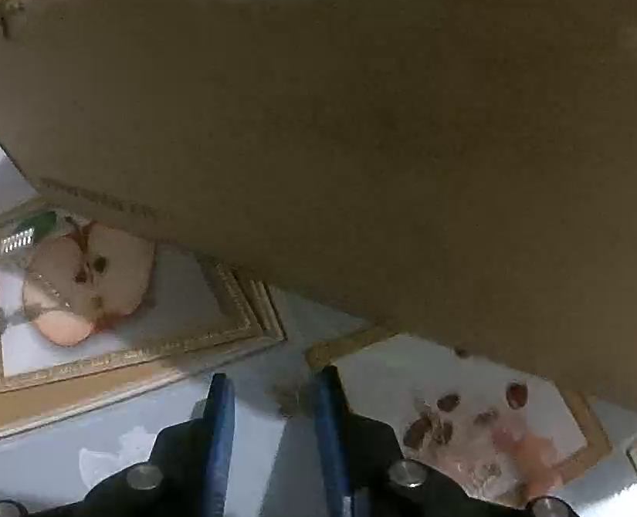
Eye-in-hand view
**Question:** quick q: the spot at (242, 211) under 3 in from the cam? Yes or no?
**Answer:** No

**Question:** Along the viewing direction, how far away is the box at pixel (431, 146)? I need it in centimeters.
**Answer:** About 7.7 cm from the camera.

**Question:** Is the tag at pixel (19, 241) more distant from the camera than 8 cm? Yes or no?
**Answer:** Yes

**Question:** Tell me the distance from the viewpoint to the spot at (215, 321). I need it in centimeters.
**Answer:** I'd estimate 15.4 cm.

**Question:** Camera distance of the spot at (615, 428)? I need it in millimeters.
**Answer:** 111 mm from the camera.

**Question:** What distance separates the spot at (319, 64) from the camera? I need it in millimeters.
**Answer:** I'd say 73 mm.

